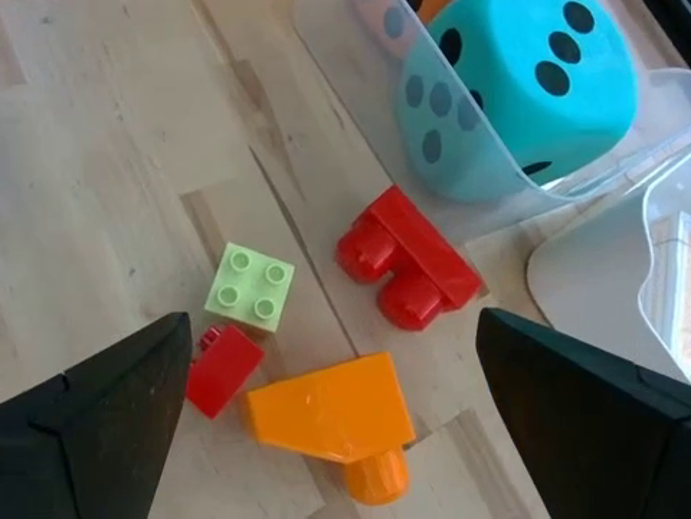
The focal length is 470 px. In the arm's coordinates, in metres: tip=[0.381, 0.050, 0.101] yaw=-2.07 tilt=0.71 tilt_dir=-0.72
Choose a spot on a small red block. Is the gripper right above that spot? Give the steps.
Small red block: at (220, 368)
Spot straight below the gripper: (279, 375)
Error right in the image ≈ -0.027 m
Error up in the image ≈ 0.000 m
Image right, in the arm's axes = (cos(yaw), sin(yaw)) = (cos(-2.07), sin(-2.07)) = (-0.479, -0.878)
Image up, in the arm's axes = (-sin(yaw), cos(yaw)) = (0.878, -0.479)
Move = error right × image right + error up × image up = -0.027 × (-0.479, -0.878) + 0.000 × (0.878, -0.479) = (0.013, 0.024) m
Target = tip + move = (0.381, 0.050) + (0.013, 0.024) = (0.394, 0.074) m
Length of the move = √(0.013² + 0.024²) = 0.027 m
Lined up (within 0.02 m)? 0.027 ≥ 0.02, so no
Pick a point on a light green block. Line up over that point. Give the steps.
Light green block: at (246, 283)
Spot straight below the gripper: (279, 375)
Error right in the image ≈ -0.018 m
Error up in the image ≈ 0.037 m
Image right, in the arm's axes = (cos(yaw), sin(yaw)) = (cos(-2.07), sin(-2.07)) = (-0.479, -0.878)
Image up, in the arm's axes = (-sin(yaw), cos(yaw)) = (0.878, -0.479)
Move = error right × image right + error up × image up = -0.018 × (-0.479, -0.878) + 0.037 × (0.878, -0.479) = (0.041, -0.002) m
Target = tip + move = (0.381, 0.050) + (0.041, -0.002) = (0.422, 0.048) m
Length of the move = √(0.041² + (-0.002)²) = 0.041 m
Lined up to begin with (within 0.02 m)? 0.041 ≥ 0.02, so no
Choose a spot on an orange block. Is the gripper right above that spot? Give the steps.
Orange block: at (326, 407)
Spot straight below the gripper: (279, 375)
Error right in the image ≈ 0.014 m
Error up in the image ≈ -0.014 m
Image right, in the arm's axes = (cos(yaw), sin(yaw)) = (cos(-2.07), sin(-2.07)) = (-0.479, -0.878)
Image up, in the arm's axes = (-sin(yaw), cos(yaw)) = (0.878, -0.479)
Move = error right × image right + error up × image up = 0.014 × (-0.479, -0.878) + (-0.014) × (0.878, -0.479) = (-0.019, -0.006) m
Target = tip + move = (0.381, 0.050) + (-0.019, -0.006) = (0.362, 0.044) m
Length of the move = √((-0.019)² + (-0.006)²) = 0.01992 m
Lined up (within 0.02 m)? 0.01992 < 0.02, so yes
